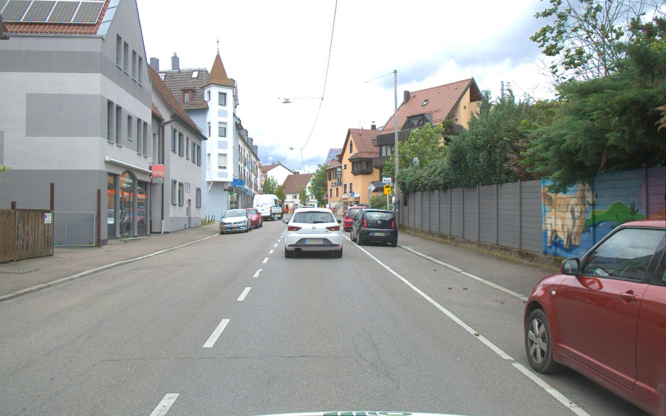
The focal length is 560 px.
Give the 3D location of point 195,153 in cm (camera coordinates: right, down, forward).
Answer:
(-1071, -365, 4199)

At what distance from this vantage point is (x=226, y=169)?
57364 millimetres

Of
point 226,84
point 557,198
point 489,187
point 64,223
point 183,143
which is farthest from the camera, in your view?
point 226,84

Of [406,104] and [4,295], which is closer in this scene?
[4,295]

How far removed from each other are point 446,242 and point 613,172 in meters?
10.9

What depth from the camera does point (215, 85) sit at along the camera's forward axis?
56.5 meters

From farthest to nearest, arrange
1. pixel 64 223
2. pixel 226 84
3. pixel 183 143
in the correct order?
pixel 226 84
pixel 183 143
pixel 64 223

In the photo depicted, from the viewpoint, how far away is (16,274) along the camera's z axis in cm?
1345

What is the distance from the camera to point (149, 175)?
29.4m

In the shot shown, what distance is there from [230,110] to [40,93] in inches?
1401

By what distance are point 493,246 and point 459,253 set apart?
115cm

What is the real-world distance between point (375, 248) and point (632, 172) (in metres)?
11.6

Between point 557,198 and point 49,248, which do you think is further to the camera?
point 49,248

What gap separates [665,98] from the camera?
274 inches

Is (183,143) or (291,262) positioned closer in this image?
(291,262)

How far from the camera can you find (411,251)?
67.3 feet

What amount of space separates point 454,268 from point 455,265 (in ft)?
1.08

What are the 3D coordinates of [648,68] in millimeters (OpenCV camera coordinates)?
(4928, -2068, 8907)

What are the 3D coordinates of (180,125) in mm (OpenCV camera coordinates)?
(-10249, -4891, 36268)

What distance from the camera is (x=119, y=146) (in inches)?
962

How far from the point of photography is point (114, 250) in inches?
828

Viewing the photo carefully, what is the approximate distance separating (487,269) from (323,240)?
4.56 metres

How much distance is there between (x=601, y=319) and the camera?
443 centimetres
